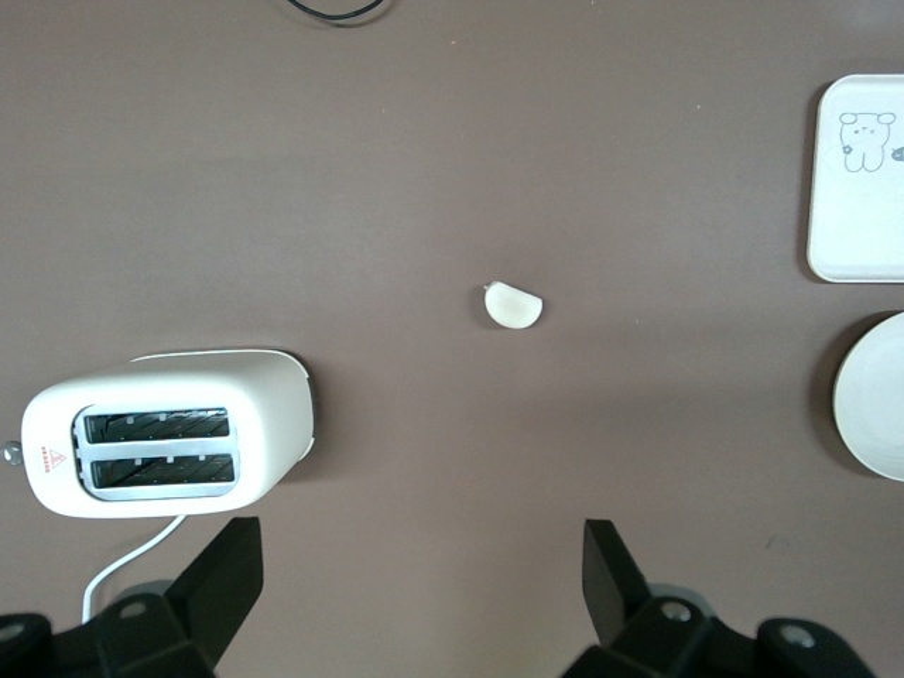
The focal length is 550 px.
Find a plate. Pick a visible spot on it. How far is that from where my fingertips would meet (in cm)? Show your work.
Where the fingertips would meet: at (422, 552), depth ≈ 16.4 cm
Plate: at (870, 375), depth ≈ 62.3 cm
Ahead = object depth − fingertip depth = 62.3 − 16.4 = 45.9 cm
Right of the fingertips ≈ 48.7 cm
Down from the fingertips ≈ -2.8 cm
Distance = √(ahead² + right² + down²) = √(45.9² + 48.7² + (-2.8)²) = 67.0 cm
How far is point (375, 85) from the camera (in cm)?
59.0
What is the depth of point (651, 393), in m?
0.63
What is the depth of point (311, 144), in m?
0.60
